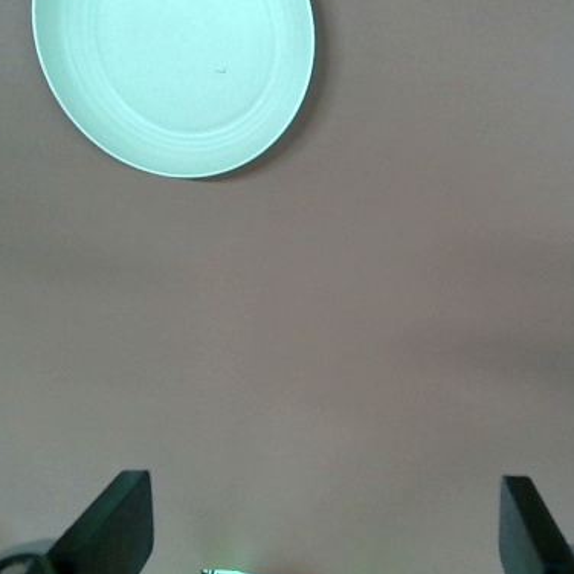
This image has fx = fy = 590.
The pale green plate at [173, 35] is on the left or the right of the end effector?
left

tcp to the pale green plate along the approach axis, how far
[centimeters] No need to be exact.
around 35 cm

In the wrist camera, up or down from the end effector centerline, how far is the pale green plate (centimeters)? No need to be exact.
up by 22 cm

